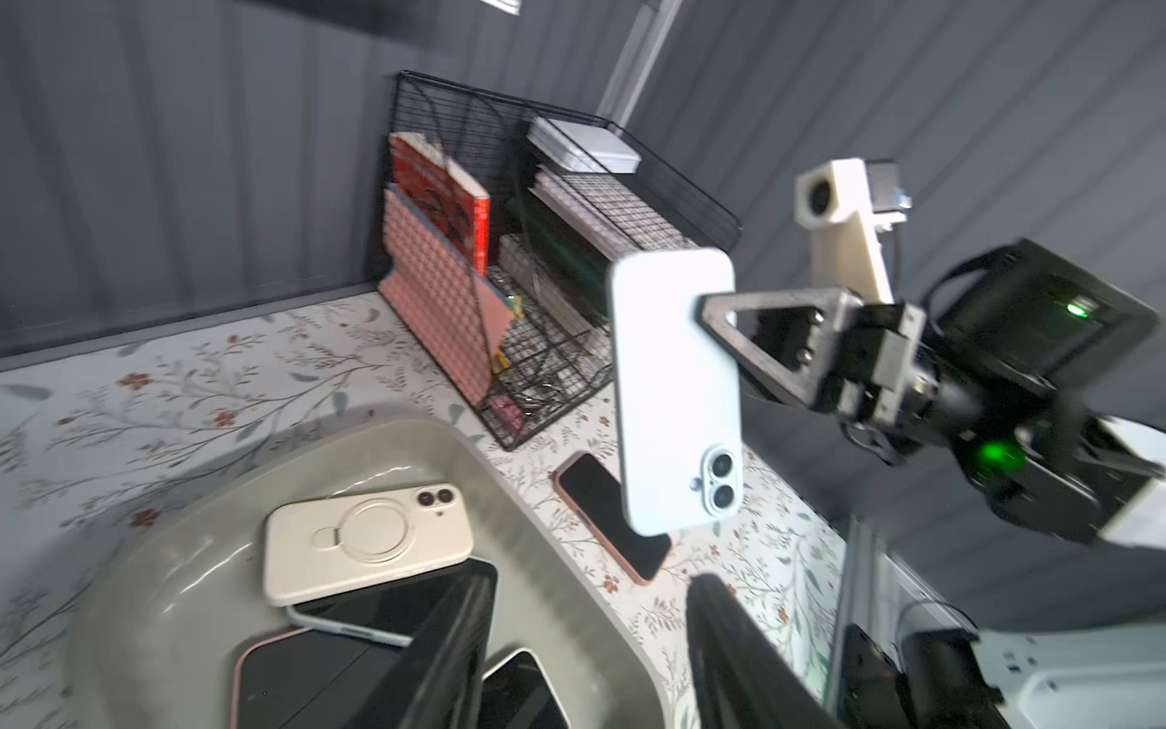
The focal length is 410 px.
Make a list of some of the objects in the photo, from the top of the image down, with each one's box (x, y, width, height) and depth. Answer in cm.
- black wire basket: [389, 71, 351, 380]; 62.8 cm
- red book: [390, 132, 99, 144]; 41.2 cm
- pink folder: [378, 185, 136, 220]; 45.6 cm
- gray plastic bin: [69, 419, 601, 310]; 26.7 cm
- black smartphone: [554, 453, 118, 131]; 48.7 cm
- beige phone case: [264, 484, 209, 122]; 31.0 cm
- black smartphone: [287, 557, 211, 91]; 31.1 cm
- black smartphone: [231, 629, 173, 100]; 27.5 cm
- black smartphone: [477, 649, 92, 80]; 32.1 cm

